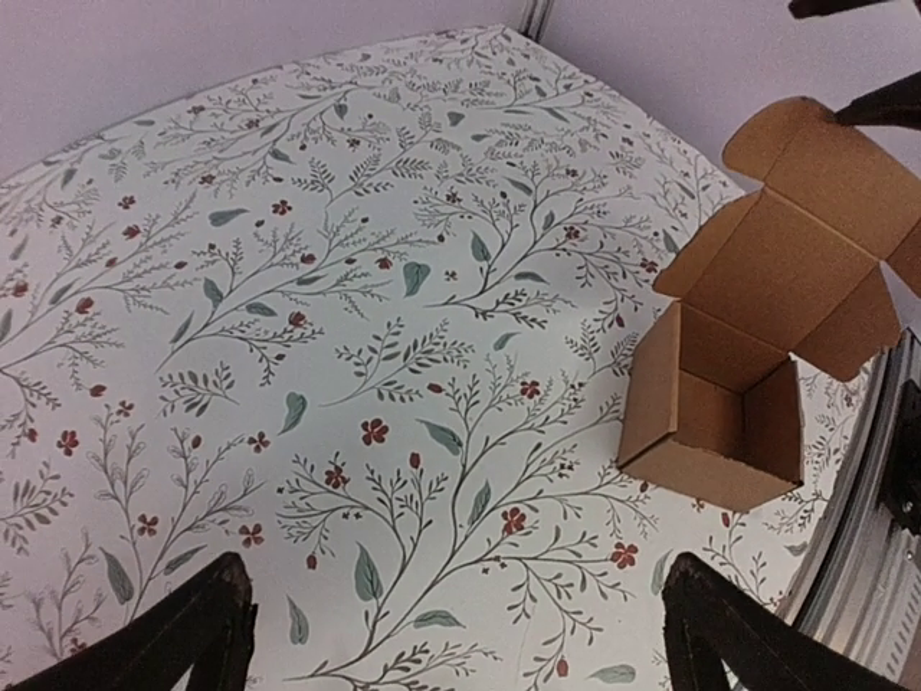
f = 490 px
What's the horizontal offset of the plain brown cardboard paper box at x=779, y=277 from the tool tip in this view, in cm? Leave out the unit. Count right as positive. 19.9
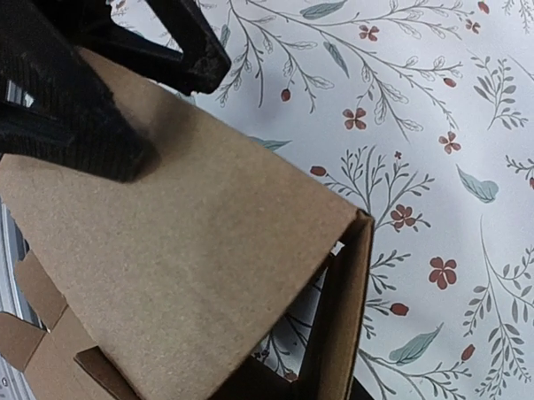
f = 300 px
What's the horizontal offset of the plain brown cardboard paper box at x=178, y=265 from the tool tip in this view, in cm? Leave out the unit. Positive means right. -1.6
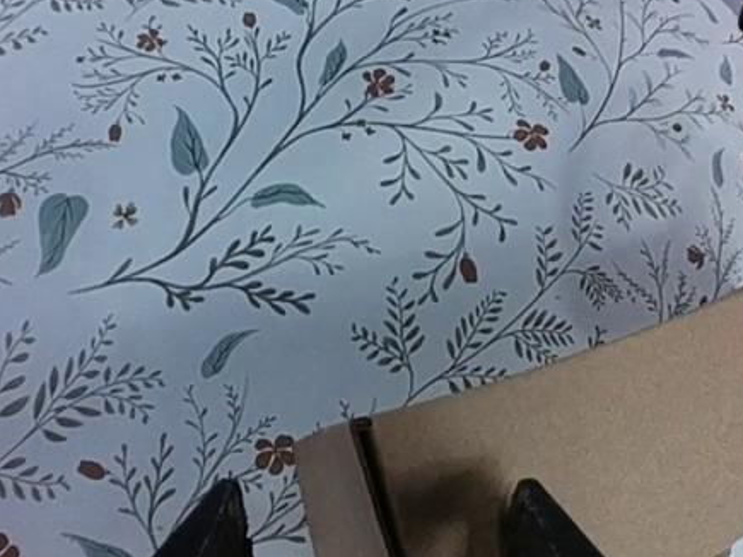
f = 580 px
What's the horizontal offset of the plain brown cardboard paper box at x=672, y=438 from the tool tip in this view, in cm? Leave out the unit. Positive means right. 6.2
